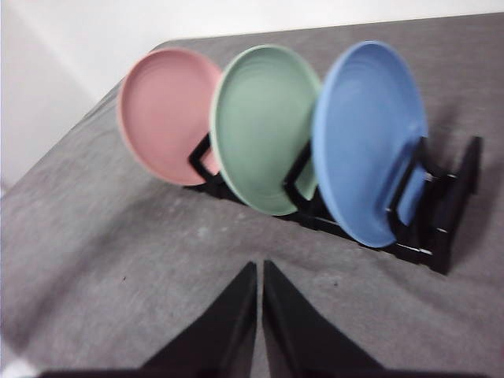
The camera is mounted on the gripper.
Quick check: is the pale green plate at (266, 92) more than 0.01 meters off the gripper's aim line?
yep
Pretend the robot grabs the rack at (424, 242) and brings it to the pale green plate at (266, 92). Does the gripper carry it left or right in the frame?
left
Would the blue plate at (370, 124) be close enough for the gripper fingertips to reach if they can move at most 0.22 meters in a straight line?
nope
Looking at the picture, is the rack at (424, 242) down or up from the pale green plate at (266, 92)? Just say which.
down
